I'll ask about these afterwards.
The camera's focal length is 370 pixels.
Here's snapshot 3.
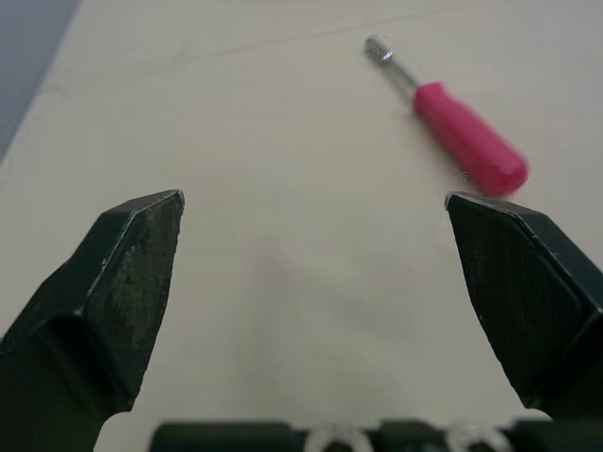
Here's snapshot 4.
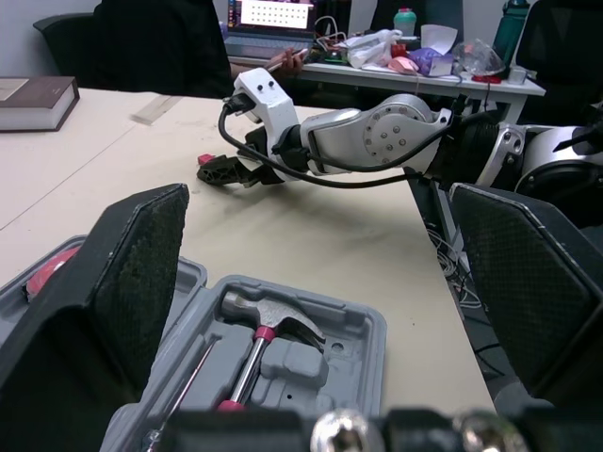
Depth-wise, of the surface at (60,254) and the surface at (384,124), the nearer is the surface at (60,254).
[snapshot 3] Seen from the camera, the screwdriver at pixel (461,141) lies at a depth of 20 cm.
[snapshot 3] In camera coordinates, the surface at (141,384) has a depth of 7 cm.
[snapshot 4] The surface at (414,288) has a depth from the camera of 31 cm.
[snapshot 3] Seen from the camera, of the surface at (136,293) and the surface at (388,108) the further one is the surface at (388,108).
